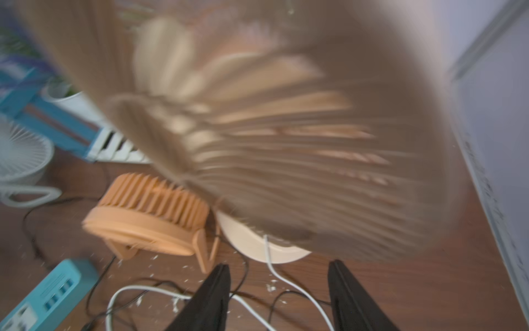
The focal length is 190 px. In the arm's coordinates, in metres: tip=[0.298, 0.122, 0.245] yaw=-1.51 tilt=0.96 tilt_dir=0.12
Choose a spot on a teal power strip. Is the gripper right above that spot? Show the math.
Teal power strip: pixel (63, 298)
Spot straight below the gripper: (282, 273)
Gap right in the image ≈ -0.316 m
Gap up in the image ≈ -0.031 m
Image right, in the arm's axes = (cos(yaw), sin(yaw)) = (cos(-1.51), sin(-1.51)) = (0.061, -0.998)
Image up, in the arm's axes = (-sin(yaw), cos(yaw)) = (0.998, 0.061)
Move = gap right × image right + gap up × image up = -0.316 × (0.061, -0.998) + (-0.031) × (0.998, 0.061) = (-0.050, 0.313) m
Goal = tip + move = (0.298, 0.122) + (-0.050, 0.313) = (0.248, 0.435) m
Distance to move = √((-0.050)² + 0.313²) = 0.317 m
Lined up (within 0.02 m)? 0.317 ≥ 0.02, so no
